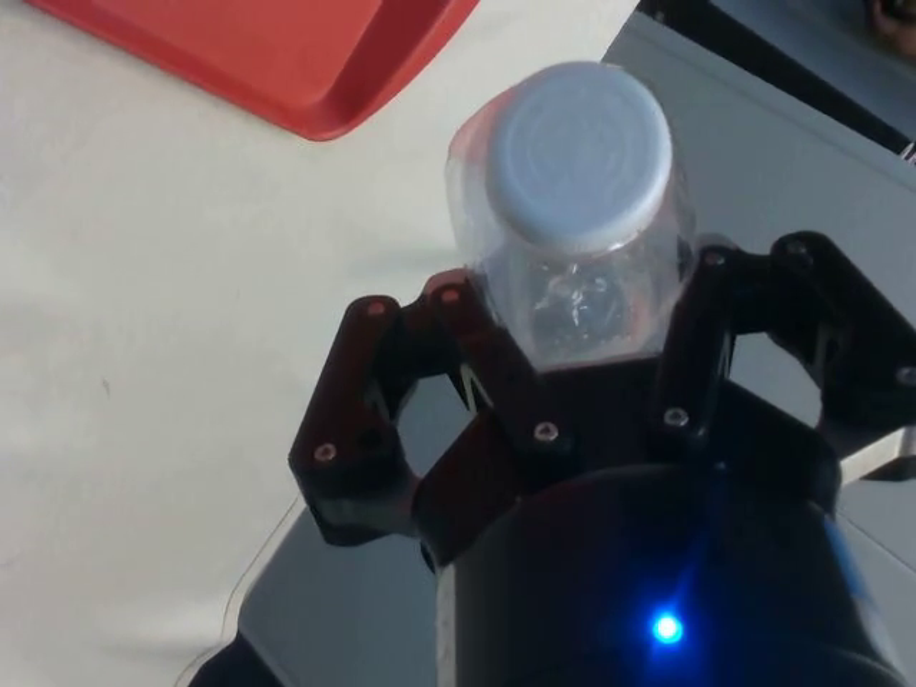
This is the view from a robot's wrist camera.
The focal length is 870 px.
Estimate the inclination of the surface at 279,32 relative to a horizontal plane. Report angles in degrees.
1

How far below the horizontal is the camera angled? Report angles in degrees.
25

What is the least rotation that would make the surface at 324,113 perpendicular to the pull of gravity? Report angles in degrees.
52

